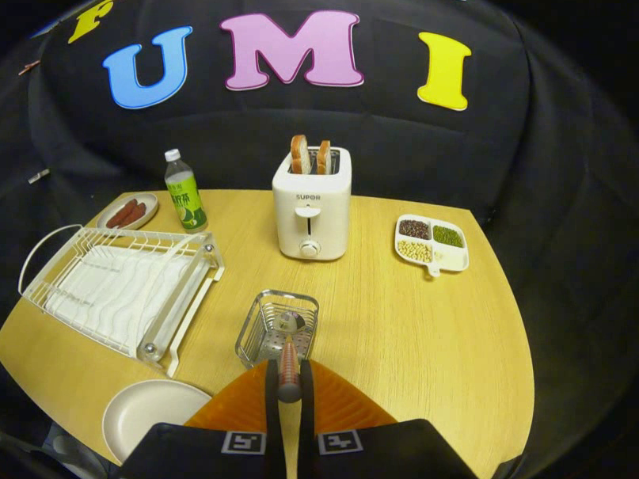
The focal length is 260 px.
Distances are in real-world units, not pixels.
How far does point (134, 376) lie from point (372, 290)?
1.331ft

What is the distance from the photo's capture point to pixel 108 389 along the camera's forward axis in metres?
0.222

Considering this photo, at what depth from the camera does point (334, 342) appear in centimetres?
32.5

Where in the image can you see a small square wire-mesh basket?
[275, 328]

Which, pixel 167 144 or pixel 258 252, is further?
pixel 167 144

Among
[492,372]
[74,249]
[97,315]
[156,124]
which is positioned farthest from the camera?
[156,124]

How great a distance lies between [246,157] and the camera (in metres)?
0.697

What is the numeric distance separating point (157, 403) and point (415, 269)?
1.554 feet

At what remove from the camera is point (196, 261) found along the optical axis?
36.1cm

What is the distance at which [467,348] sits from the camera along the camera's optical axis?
0.999ft

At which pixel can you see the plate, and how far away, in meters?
[147, 414], 0.200 meters

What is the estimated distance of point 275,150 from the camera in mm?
681

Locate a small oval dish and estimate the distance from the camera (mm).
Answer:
(127, 210), 579 mm

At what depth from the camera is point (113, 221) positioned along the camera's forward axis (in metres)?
0.549

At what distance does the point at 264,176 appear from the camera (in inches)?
29.14

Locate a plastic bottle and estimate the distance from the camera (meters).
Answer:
(184, 191), 0.463 meters

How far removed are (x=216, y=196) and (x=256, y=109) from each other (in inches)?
11.79

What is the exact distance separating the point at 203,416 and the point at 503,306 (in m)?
0.480

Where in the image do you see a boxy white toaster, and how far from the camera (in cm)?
(312, 212), 37.9 cm

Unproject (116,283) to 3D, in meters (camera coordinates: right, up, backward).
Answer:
(-0.392, -0.091, -0.384)

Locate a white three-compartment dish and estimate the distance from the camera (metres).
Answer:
(433, 244), 0.468 metres

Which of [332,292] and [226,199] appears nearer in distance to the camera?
[332,292]

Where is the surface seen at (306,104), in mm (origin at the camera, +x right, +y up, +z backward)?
(-24, 405, -593)
